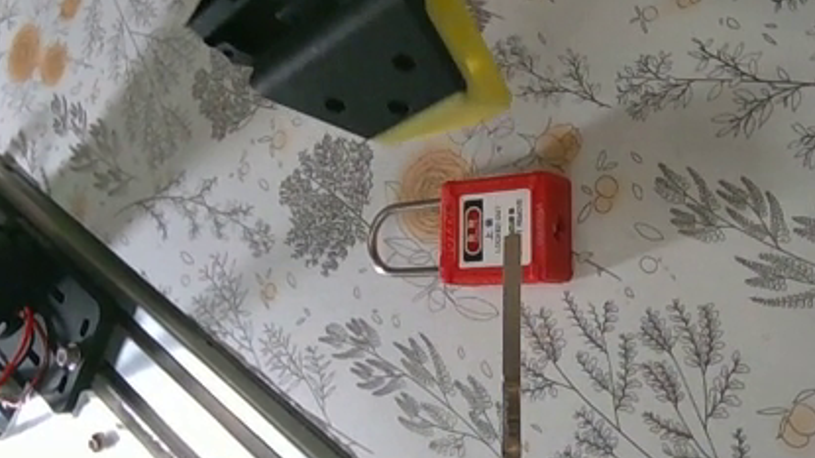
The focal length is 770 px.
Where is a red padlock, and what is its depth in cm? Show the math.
Position in the image: (482, 209)
Opposite edges: (469, 179), (472, 284)
Size in the image = sqrt((472 - 469)**2 + (284 - 179)**2) = 105 px
True size ~ 3.8 cm
Distance = focal length * true size / size in the image = 770 * 3.8 / 105 = 27.9 cm
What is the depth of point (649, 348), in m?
0.26
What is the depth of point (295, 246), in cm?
35.2
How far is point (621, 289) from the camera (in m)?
0.27
